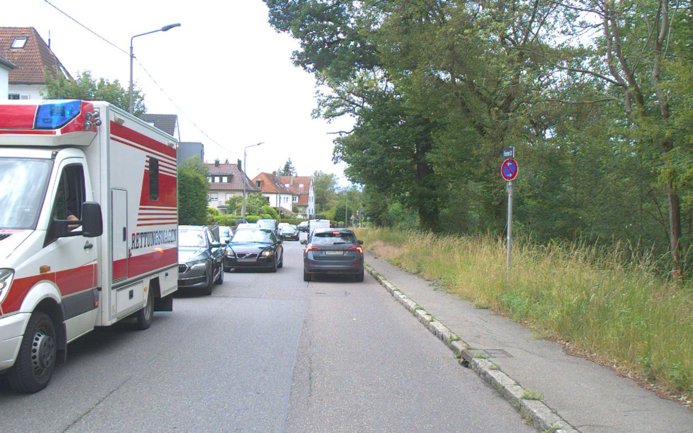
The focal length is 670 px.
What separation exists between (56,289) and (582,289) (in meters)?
6.39

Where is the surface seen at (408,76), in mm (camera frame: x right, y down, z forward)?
(2298, -4968, 25157)

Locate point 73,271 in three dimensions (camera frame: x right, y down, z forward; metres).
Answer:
(-2.74, 0.53, 6.72)

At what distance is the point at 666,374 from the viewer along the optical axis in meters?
6.36

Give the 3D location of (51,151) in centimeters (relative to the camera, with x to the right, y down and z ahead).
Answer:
(-309, -65, 699)

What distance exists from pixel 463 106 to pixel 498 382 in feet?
67.3

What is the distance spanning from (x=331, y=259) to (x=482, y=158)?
940cm

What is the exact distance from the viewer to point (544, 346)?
8.37 meters

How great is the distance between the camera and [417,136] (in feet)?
111

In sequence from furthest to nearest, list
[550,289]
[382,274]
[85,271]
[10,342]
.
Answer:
[382,274] → [550,289] → [85,271] → [10,342]

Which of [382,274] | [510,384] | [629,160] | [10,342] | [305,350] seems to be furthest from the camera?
[382,274]

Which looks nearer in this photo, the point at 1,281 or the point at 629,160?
the point at 1,281

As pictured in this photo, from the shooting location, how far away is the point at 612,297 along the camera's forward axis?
7.70 metres

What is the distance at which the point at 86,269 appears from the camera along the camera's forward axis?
7061 millimetres

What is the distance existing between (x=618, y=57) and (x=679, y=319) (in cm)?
909

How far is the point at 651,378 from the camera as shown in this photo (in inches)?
259

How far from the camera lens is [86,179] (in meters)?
7.26

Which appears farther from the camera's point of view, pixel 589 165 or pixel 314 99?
pixel 314 99

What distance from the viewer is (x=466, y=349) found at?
26.7 ft

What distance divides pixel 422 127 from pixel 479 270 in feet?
68.7

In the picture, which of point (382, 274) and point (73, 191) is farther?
point (382, 274)

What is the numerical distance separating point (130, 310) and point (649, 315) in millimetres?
6088

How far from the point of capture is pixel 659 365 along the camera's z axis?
6470mm
